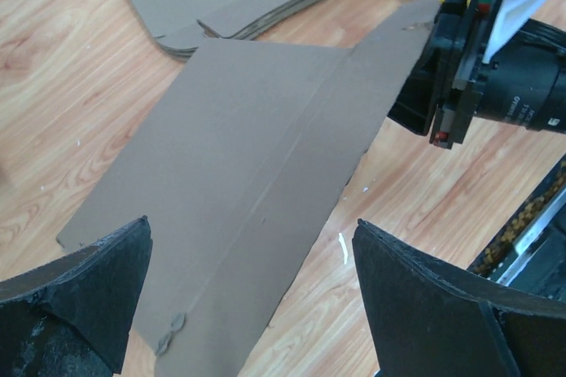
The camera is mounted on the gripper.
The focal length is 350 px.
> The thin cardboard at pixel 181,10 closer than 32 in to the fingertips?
Yes
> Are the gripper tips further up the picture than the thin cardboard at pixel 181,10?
No
